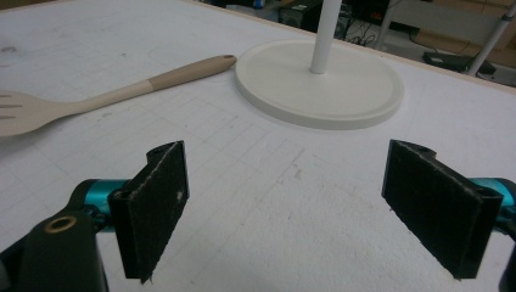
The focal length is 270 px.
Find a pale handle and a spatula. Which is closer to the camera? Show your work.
Pale handle: pixel (208, 67), depth ≈ 32.4 cm
Spatula: pixel (27, 112), depth ≈ 23.7 cm
Depths: 23.7 < 32.4
Closer to the camera: spatula
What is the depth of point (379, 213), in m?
0.20
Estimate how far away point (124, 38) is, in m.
0.41
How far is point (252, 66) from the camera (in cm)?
33.4
